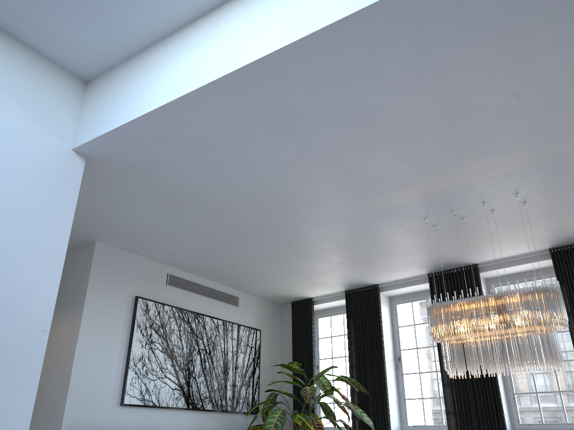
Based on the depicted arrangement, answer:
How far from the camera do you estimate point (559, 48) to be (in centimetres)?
305

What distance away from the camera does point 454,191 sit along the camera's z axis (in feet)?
15.8

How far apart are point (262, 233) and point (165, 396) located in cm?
246

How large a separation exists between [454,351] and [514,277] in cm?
258

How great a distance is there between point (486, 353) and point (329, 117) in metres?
2.66

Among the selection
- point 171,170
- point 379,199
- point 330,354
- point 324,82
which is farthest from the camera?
point 330,354

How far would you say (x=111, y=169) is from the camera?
4.44m

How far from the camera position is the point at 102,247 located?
6056mm

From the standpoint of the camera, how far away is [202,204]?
509 centimetres

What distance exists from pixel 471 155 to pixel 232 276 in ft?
13.9

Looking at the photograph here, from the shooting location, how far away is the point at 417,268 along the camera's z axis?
6.96m

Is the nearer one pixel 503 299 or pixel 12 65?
pixel 12 65

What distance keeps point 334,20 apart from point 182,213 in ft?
9.99

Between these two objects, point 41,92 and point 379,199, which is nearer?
point 41,92

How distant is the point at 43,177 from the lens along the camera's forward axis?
12.6 feet

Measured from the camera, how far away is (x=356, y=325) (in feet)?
25.1

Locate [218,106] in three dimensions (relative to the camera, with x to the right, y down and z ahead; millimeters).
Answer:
(-496, -644, 3587)

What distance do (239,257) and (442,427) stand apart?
359 cm

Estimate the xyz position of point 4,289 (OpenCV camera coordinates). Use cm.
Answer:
(-193, 65, 340)

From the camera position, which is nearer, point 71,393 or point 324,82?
point 324,82

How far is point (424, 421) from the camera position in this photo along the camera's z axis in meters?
6.94

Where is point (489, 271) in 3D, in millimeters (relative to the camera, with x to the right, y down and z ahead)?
(2731, 1031, 6713)

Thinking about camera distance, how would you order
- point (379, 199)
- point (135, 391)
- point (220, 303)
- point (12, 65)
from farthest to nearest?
point (220, 303)
point (135, 391)
point (379, 199)
point (12, 65)
